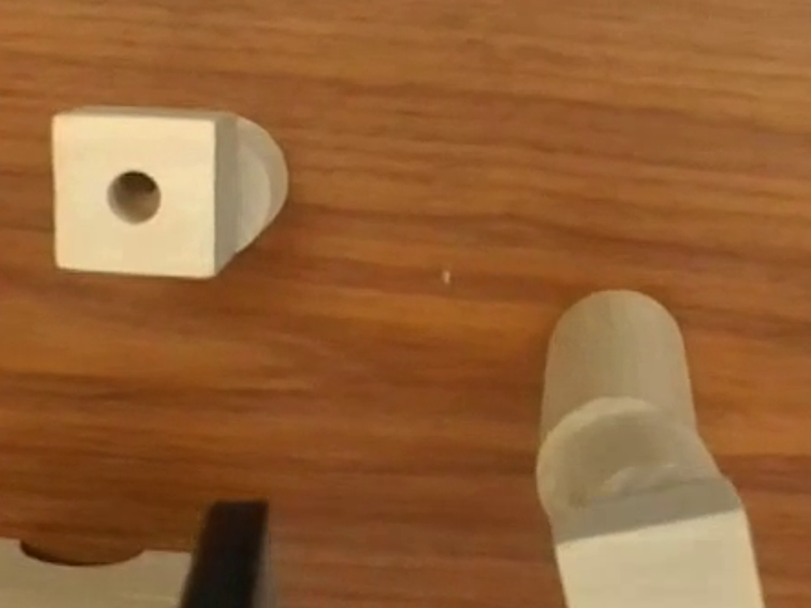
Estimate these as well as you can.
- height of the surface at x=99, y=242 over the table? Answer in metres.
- 0.060 metres
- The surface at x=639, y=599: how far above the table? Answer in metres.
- 0.108 metres
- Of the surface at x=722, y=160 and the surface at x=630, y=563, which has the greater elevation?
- the surface at x=630, y=563
